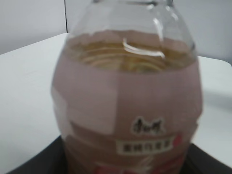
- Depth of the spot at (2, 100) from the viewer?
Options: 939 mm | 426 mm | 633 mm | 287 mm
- 287 mm
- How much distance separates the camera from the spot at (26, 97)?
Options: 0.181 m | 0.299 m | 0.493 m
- 0.299 m
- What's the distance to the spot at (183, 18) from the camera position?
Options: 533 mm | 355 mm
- 533 mm
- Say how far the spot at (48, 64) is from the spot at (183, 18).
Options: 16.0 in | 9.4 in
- 16.0 in
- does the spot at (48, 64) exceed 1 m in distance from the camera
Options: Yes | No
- No
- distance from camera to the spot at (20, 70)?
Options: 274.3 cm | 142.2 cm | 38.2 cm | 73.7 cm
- 38.2 cm
